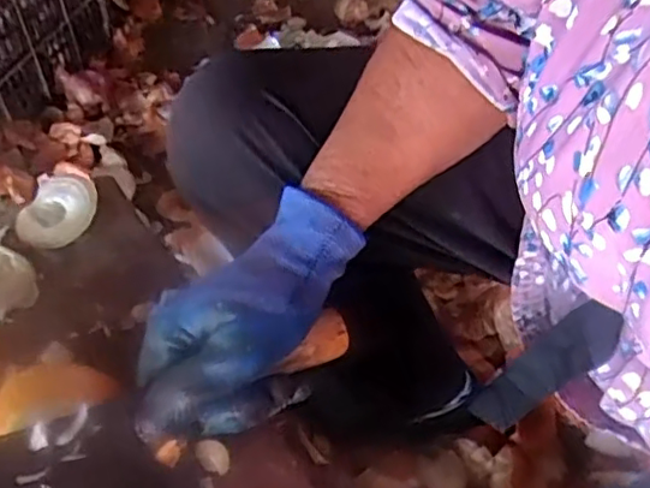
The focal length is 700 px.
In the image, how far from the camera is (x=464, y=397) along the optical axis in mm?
651

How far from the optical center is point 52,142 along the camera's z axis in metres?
0.822

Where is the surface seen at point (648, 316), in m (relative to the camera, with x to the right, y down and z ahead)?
(0.130, 0.029, 0.278)

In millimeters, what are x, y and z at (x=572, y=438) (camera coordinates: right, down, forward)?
(239, 187, 668)

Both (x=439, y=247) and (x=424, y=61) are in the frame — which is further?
(x=439, y=247)

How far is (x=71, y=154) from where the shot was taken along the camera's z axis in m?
0.835

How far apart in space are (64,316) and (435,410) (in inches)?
14.07

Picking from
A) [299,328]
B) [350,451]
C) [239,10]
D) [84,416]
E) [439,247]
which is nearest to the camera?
[84,416]

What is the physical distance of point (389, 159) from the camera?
0.374m

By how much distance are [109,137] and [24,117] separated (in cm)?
9.6

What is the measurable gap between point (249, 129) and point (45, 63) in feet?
1.719

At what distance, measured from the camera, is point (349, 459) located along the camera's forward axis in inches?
24.09

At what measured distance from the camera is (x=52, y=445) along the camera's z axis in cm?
31.0

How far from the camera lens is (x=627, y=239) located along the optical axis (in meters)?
0.272

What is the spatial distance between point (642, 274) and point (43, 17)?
72.3 cm

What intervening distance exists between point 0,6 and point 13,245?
0.379 meters

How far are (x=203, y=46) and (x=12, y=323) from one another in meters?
0.665

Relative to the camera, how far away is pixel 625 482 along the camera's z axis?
64.9 cm

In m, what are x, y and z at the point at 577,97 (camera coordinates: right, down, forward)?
(0.104, -0.060, 0.286)

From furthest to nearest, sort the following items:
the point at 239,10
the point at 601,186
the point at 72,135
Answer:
the point at 239,10
the point at 72,135
the point at 601,186

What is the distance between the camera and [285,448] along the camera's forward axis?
39.1 cm

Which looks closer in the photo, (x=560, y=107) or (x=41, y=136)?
(x=560, y=107)

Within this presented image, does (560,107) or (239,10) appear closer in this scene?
(560,107)
